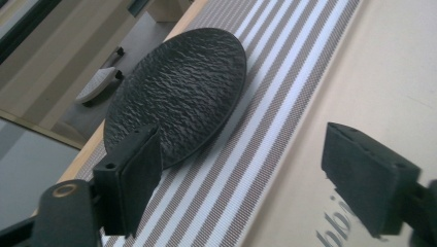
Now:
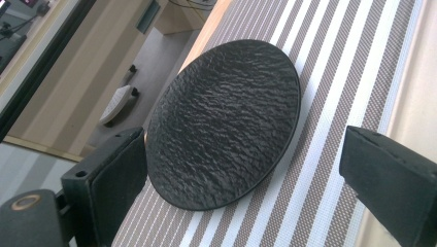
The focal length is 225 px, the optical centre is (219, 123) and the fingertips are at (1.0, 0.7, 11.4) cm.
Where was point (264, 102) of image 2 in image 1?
[216, 84]
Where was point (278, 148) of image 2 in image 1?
[217, 123]
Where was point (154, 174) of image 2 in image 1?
[109, 141]
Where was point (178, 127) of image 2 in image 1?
[140, 101]
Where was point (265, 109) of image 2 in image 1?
[216, 91]
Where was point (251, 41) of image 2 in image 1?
[216, 30]
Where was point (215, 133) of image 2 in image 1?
[171, 109]
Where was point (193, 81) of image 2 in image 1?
[161, 61]
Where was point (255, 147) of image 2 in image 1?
[201, 122]
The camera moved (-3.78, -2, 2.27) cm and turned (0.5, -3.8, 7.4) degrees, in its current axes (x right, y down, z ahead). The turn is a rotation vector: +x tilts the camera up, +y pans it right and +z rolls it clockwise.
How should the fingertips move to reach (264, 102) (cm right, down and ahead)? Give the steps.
Same point in image 1: (216, 84)
Lens distortion: small
With the camera's turn undone = (216, 84) rotated by (-0.5, 3.8, -7.4) degrees = (226, 86)
Disparity in x = 226 - 264 = -38 px
Pixels from centre = 226 - 219 = 7 px
Depth = (focal length * move right - pixels from centre * move ahead) / disparity = (225 * (-3.78) - 7 * 2.27) / (-38) = (-850.5 - 15.89) / (-38) = -866.39 / (-38) = 22.8 cm
Right of the camera = (x - centre x) * depth / focal length = (264 - 219) * 22.8 / 225 = 4.6 cm
Down from the camera = (y - centre y) * depth / focal length = (102 - 123) * 22.8 / 225 = -2.1 cm
Offset = (right, down, depth) - fingertips = (4.6, -2.1, 22.8) - (1.0, 0.7, 11.4) = (3.6, -2.8, 11.4) cm
Between the fingers? no
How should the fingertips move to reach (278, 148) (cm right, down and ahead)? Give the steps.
Same point in image 1: (217, 123)
Lens distortion: small
With the camera's turn undone = (217, 123) rotated by (-0.5, 3.8, -7.4) degrees = (232, 124)
Disparity in x = 232 - 278 = -46 px
Pixels from centre = 232 - 219 = 13 px
Depth = (focal length * move right - pixels from centre * move ahead) / disparity = (225 * (-3.78) - 13 * 2.27) / (-46) = (-850.5 - 29.51) / (-46) = -880.01 / (-46) = 19.1 cm
Right of the camera = (x - centre x) * depth / focal length = (278 - 219) * 19.1 / 225 = 5.0 cm
Down from the camera = (y - centre y) * depth / focal length = (148 - 123) * 19.1 / 225 = 2.1 cm
Offset = (right, down, depth) - fingertips = (5.0, 2.1, 19.1) - (1.0, 0.7, 11.4) = (4.0, 1.4, 7.7) cm
Between the fingers? no
